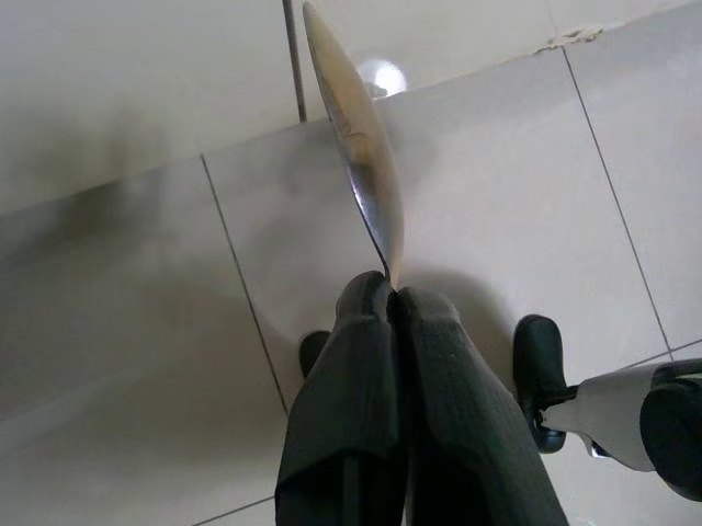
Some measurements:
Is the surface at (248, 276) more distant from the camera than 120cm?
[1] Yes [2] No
2
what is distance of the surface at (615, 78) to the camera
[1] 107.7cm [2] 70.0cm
2
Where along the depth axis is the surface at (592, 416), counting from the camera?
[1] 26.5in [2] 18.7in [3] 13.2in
2
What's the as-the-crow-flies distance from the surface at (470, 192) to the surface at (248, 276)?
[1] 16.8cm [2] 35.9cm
2
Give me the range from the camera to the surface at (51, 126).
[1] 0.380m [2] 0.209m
1
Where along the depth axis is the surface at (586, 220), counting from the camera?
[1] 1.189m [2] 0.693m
2
